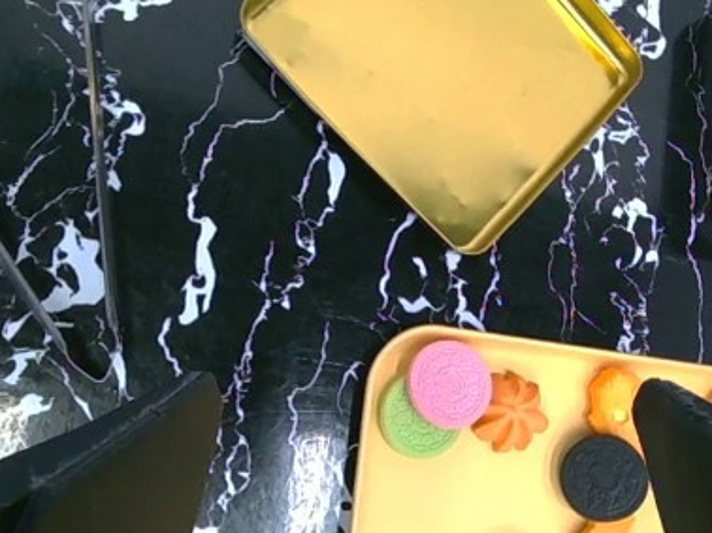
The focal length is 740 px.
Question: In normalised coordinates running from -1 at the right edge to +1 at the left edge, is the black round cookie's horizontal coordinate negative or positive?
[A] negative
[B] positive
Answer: [A]

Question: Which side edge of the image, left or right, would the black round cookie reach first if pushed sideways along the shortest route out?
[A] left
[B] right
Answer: [B]

